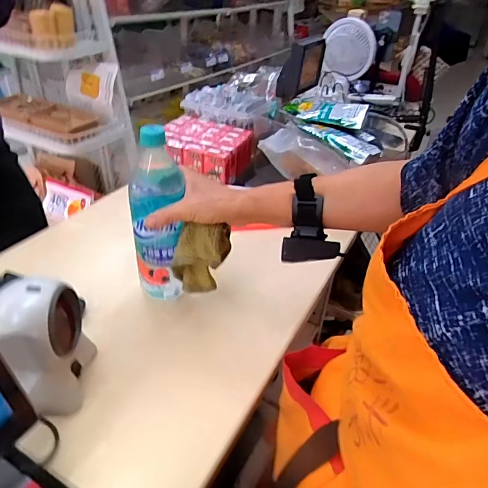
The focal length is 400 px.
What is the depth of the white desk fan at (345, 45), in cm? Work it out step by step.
Opposite edges: (349, 16), (349, 81)
True size: about 21.3 cm
Size in pixels = 81 - 16 = 65 px
Distance from the camera = focal length * true size / size in pixels = 400 * 21.3 / 65 = 131.1 cm
